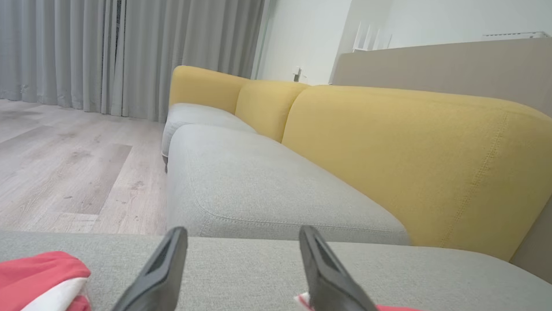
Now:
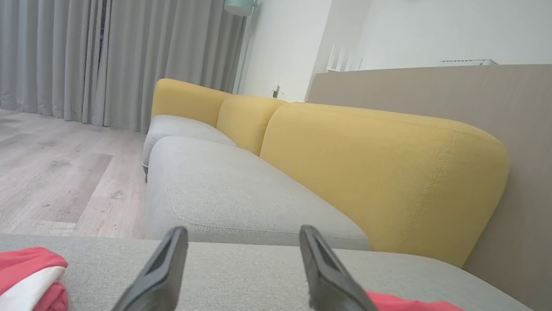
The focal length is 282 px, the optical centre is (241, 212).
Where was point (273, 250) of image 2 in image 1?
hidden
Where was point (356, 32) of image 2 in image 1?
[384, 7]
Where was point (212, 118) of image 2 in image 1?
[231, 105]
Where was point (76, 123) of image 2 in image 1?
[95, 114]
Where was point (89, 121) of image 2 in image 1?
[107, 112]
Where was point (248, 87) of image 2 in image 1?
[268, 71]
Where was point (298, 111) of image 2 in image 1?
[323, 94]
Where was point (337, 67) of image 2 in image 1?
[364, 46]
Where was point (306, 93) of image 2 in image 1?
[331, 75]
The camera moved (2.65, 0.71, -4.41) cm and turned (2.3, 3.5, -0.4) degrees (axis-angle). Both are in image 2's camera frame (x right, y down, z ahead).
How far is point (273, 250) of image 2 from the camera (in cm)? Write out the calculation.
Match in image 1: hidden, so can't triangulate
Depth ≈ 46.1 cm
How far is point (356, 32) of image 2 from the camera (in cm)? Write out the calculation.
Match in image 1: (384, 7)
Lens distortion: too large to triangulate
Depth ≈ 176.8 cm
